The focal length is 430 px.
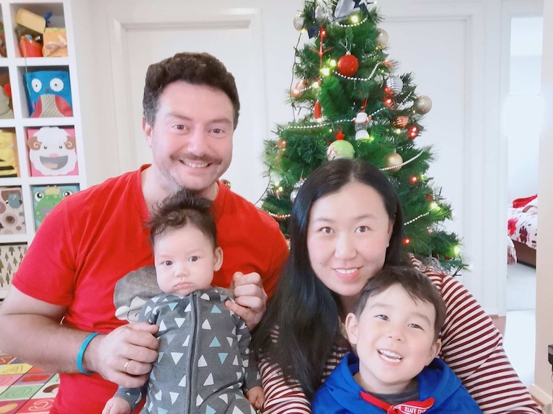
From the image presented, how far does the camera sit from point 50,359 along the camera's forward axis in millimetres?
1225

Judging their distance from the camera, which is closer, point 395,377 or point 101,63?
point 395,377

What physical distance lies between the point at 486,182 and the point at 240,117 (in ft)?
6.63

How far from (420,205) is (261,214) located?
77 cm

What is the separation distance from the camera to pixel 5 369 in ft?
9.66

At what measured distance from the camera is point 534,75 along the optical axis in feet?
22.5

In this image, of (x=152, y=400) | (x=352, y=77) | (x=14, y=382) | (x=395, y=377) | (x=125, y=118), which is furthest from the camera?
(x=125, y=118)

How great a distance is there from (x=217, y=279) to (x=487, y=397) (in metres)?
0.80

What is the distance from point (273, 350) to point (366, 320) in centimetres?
36

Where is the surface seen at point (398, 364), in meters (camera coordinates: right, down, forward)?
(0.27, 0.35, 0.95)

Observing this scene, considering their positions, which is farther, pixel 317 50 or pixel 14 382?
pixel 14 382

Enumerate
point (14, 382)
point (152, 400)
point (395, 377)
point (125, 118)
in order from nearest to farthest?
1. point (395, 377)
2. point (152, 400)
3. point (14, 382)
4. point (125, 118)

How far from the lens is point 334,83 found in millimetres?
1811

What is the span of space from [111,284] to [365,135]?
112 centimetres

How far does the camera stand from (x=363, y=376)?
41.3 inches

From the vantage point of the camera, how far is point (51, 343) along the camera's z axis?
3.99ft

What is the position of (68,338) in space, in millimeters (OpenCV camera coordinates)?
(-583, 371, 1221)

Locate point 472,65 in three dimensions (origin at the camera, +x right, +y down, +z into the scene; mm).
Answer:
(1507, -1085, 3284)

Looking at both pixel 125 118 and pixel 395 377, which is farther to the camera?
pixel 125 118

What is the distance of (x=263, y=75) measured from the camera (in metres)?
3.24

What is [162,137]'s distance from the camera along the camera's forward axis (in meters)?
1.25

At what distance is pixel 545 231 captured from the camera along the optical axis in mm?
2241

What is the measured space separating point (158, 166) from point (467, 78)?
114 inches
